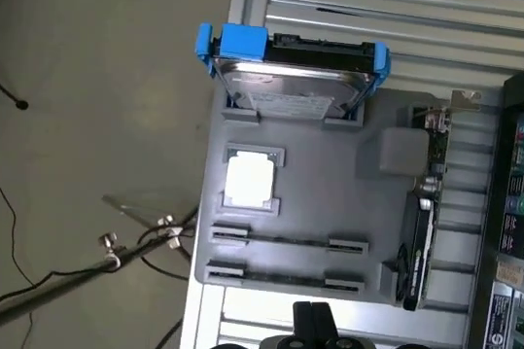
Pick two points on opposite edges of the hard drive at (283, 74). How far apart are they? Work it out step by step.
Physical span ≈ 11.1 cm
Edge pixels: (206, 64), (377, 86)
Span in pixels = √((377 − 206)² + (86 − 64)²) = 172 px
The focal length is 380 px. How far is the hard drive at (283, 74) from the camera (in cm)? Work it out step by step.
Distance = focal length × physical span ÷ span in pixels = 380 × 11.1 ÷ 172 = 24.5 cm
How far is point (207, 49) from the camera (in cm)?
21.8
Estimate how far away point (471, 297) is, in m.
0.363
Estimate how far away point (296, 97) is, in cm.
28.1
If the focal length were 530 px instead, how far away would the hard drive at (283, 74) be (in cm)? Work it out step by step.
Distance = focal length × physical span ÷ span in pixels = 530 × 11.1 ÷ 172 = 34.2 cm
